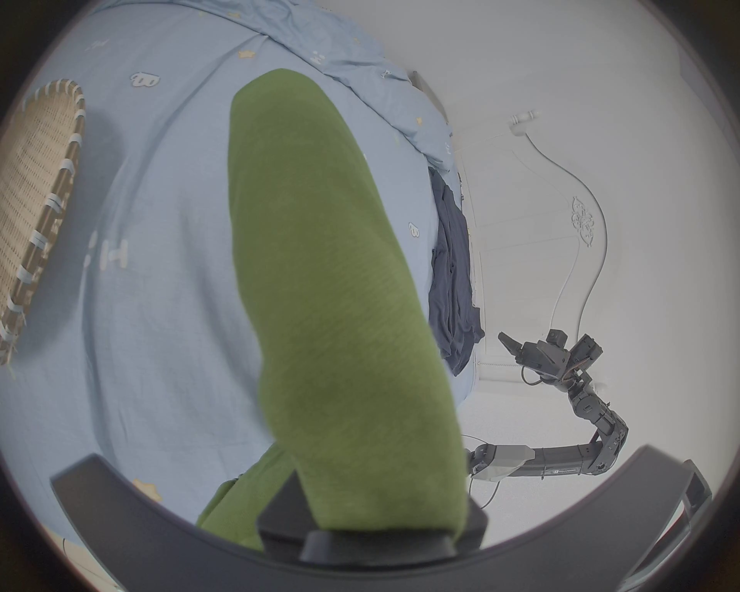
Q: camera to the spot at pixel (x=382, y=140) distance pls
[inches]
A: Estimated at 17.2 inches.
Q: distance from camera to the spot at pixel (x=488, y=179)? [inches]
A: I'd say 34.0 inches.
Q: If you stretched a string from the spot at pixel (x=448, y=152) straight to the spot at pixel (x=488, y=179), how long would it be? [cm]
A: About 36.3 centimetres.
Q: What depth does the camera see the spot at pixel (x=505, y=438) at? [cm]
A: It's roughly 68.5 centimetres from the lens.
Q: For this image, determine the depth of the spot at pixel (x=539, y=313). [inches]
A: It's roughly 27.0 inches from the lens.
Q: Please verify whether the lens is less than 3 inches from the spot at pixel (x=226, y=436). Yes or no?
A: No.
